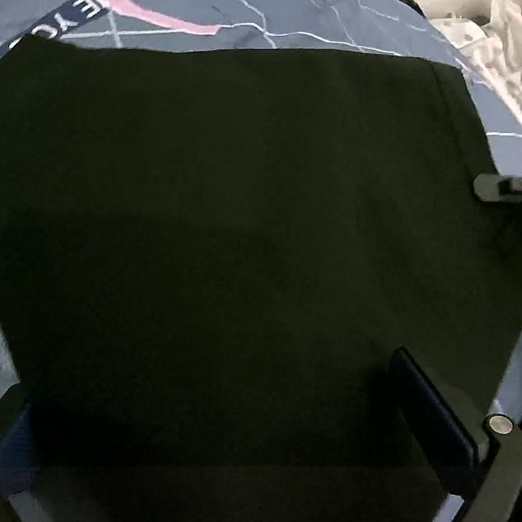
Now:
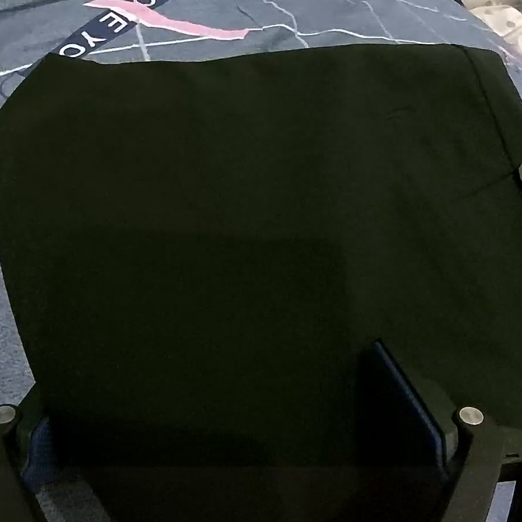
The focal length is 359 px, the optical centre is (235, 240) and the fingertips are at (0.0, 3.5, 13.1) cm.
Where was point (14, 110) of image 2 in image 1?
out of view
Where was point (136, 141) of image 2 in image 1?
[115, 133]
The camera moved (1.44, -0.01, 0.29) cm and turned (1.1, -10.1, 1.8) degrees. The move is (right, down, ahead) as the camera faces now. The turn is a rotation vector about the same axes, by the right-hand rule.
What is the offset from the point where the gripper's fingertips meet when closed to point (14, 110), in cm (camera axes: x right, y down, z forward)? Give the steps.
In image 1: out of view, so can't triangulate
Depth by eye ~ 12.8 cm
Right of the camera ~ -9.7 cm
Down from the camera ~ -5.7 cm
Offset = (right, down, depth) - fingertips = (-9.7, -5.7, 12.8) - (0.0, 3.5, 13.1) = (-9.7, -9.2, -0.3) cm
Between the fingers? no
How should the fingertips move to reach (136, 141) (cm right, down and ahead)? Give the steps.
In image 1: (115, 133)
Lens distortion: large, but it mostly cancels out here
With the camera's turn undone = (115, 133) rotated by (-1.1, 10.1, -1.8) degrees = (180, 147)
Shift in x = 180 - 136 = 44 px
Pixels from centre = 180 - 235 = -55 px
Depth = (focal length * move right - pixels from centre * move ahead) / shift = (359 * 1.44 - (-55) * 0.29) / 44 = (516.96 - (-15.95)) / 44 = 532.91 / 44 = 12.1 cm
Right of the camera ~ -3.5 cm
Down from the camera ~ -3.5 cm
Offset = (right, down, depth) - fingertips = (-3.5, -3.5, 12.1) - (0.0, 3.5, 13.1) = (-3.5, -7.0, -1.0) cm
Between the fingers? no
